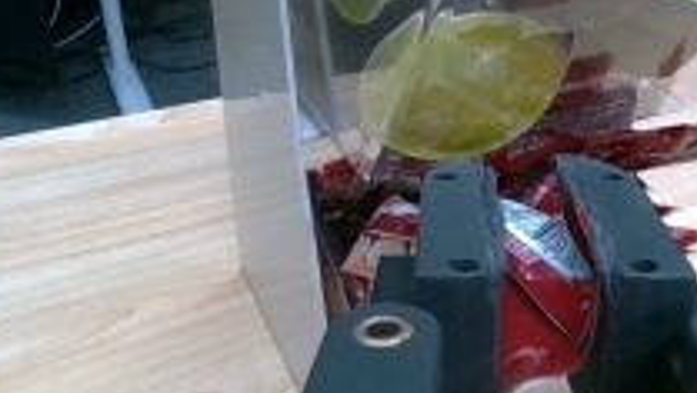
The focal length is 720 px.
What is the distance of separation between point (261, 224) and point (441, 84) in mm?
135

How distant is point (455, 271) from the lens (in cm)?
8.0

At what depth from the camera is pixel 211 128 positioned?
466mm

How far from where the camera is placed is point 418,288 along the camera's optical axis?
0.080 meters

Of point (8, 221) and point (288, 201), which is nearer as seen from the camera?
point (288, 201)

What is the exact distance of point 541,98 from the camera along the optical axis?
0.636ft

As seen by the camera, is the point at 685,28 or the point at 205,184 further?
the point at 205,184

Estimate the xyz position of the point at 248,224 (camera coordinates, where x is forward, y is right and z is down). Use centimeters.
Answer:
(32.1, -4.2, 1.2)

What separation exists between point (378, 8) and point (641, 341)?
0.358 ft

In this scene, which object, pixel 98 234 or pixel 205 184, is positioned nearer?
pixel 98 234

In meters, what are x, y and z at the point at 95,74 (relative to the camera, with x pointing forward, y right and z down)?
(1.800, -0.593, -0.291)

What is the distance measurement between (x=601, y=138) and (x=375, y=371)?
0.172m

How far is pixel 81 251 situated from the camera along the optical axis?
37.3 centimetres

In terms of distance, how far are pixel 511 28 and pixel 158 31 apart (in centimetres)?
193.6

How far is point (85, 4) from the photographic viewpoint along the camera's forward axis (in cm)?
175.2

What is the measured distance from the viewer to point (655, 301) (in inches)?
2.99

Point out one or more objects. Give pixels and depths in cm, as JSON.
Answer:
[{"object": "white side wall", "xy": [251, 111], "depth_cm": 26.7}, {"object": "small red foil sachet", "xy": [541, 284], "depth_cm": 9.0}]

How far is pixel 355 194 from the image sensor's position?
9.21 inches
